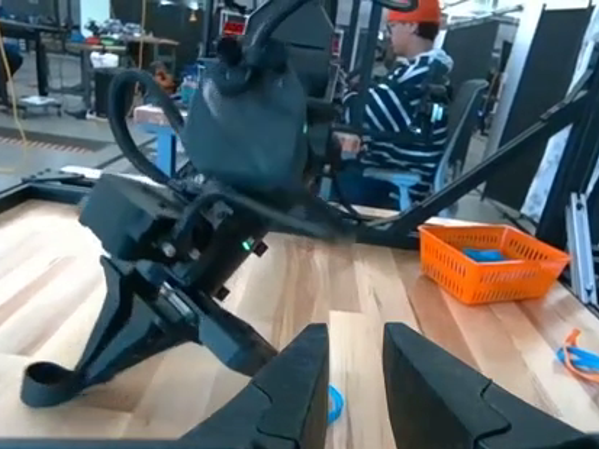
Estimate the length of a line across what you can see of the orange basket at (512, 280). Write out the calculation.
Real size ≈ 16.3 cm
Opposite edges: (420, 263), (564, 266)
Size in the image = √((564 - 420)² + (266 - 263)²) = 144 px
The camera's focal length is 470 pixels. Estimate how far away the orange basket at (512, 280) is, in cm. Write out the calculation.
Distance = focal length · real size / size in the image = 470 · 16.3 / 144 = 53.2 cm
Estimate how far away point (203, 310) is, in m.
0.275
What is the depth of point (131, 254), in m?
0.273
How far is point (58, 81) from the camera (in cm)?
516.3
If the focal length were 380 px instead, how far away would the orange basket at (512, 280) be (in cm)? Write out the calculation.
Distance = focal length · real size / size in the image = 380 · 16.3 / 144 = 43.0 cm
